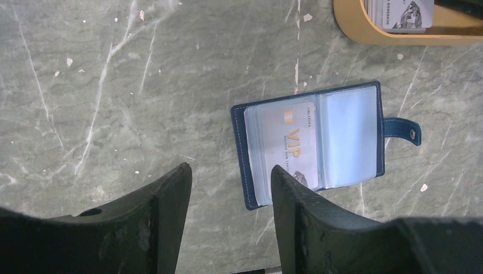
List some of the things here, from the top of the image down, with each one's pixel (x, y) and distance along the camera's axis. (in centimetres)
tan tray: [450, 27], 25.8 cm
blue card holder: [410, 131], 23.2 cm
white VIP card: [289, 131], 22.7 cm

